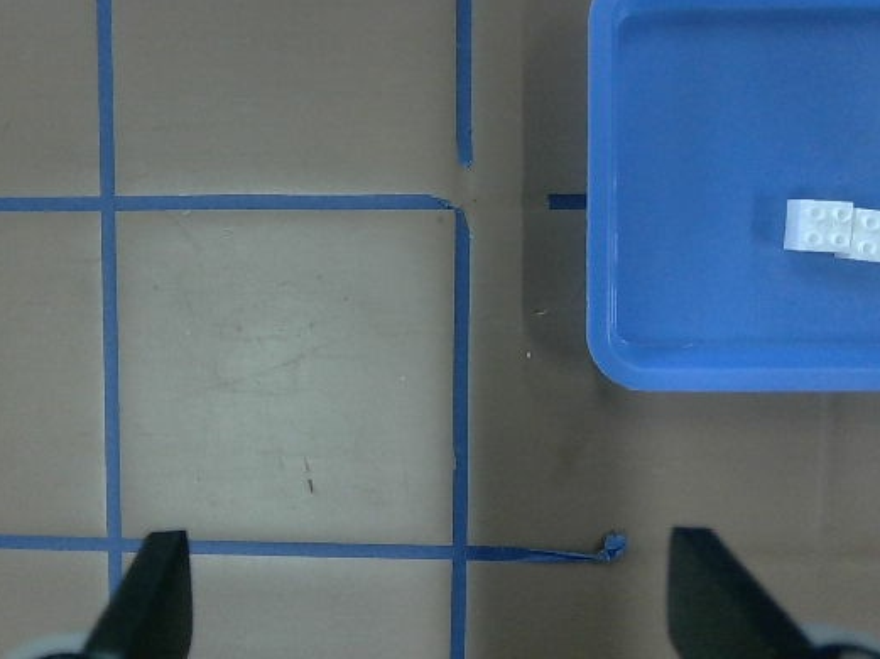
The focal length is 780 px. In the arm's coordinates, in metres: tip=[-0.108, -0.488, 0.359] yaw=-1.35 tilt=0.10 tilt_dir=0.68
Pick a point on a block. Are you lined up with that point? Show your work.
Block: at (816, 223)
Spot straight below the gripper: (421, 329)
Error right in the image ~ 0.248 m
Error up in the image ~ 0.065 m
Image right, in the arm's axes = (cos(yaw), sin(yaw)) = (cos(-1.35), sin(-1.35)) = (0.219, -0.976)
Image up, in the arm's axes = (-sin(yaw), cos(yaw)) = (0.976, 0.219)
Move = error right * image right + error up * image up = 0.248 * (0.219, -0.976) + 0.065 * (0.976, 0.219) = (0.118, -0.228) m
Goal = tip + move = (-0.108, -0.488) + (0.118, -0.228) = (0.010, -0.716) m
Length of the move = sqrt(0.118**2 + (-0.228)**2) = 0.257 m
Lined up (within 0.02 m)? 0.257 >= 0.02, so no
